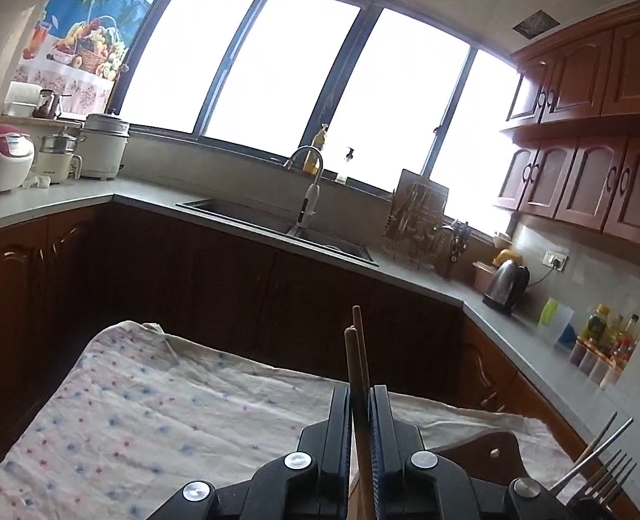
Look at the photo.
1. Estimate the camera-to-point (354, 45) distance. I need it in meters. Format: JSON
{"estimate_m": 1.47}
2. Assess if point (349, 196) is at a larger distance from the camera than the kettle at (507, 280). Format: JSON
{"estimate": true}
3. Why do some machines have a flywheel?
A flywheel stores rotational energy and helps keep the machine's speed steady.
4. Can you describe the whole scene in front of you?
This is a kitchen with dark reddish-brown cabinets, a pale countertop and a wide row of bright windows above the sink. Small appliances sit at the left end of the counter, while a kettle and several bottles stand on the right. In the foreground, a pale patterned cloth covers a surface, and black gripper jaws are next to a pair of thin wooden sticks.
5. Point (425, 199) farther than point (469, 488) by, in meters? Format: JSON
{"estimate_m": 1.44}
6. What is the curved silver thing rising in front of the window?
A kitchen faucet
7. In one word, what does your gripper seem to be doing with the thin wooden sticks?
Grasping
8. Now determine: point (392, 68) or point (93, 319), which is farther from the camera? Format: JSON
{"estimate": "point (392, 68)"}
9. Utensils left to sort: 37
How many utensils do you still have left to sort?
37 utensils
